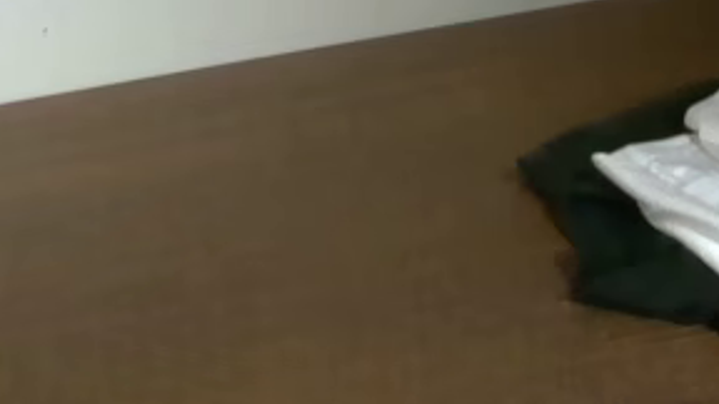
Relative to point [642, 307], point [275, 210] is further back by three inches.
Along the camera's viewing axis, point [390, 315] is fifteen inches out.
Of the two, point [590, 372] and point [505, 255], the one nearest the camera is point [590, 372].
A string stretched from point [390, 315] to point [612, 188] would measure five inches.
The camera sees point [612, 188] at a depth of seventeen inches.
